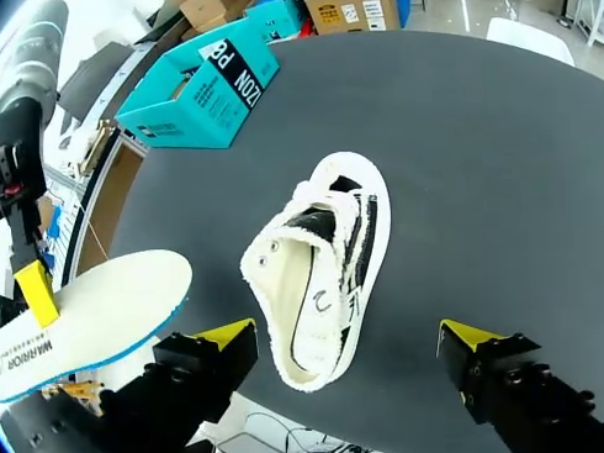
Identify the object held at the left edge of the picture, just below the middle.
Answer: It is a white shoe insole with a blue edge and the word WARRIOR printed on it.
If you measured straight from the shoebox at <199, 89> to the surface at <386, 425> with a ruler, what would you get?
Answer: 519 mm
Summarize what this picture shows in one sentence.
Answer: A white and black shoe without laces sits on a dark gray table, while a robot gripper at the left holds a white insole and another gripper's black and yellow fingers frame the bottom of the view.
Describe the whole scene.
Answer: A dark gray table with a curved edge fills most of the view, with a white and black shoe lying near its middle. A teal box stands at the upper left, with cardboard boxes behind it, and a robot arm on the left holds a white insole. Black gripper fingers with yellow tips reach in from the bottom, and cables are visible on the floor below the table.
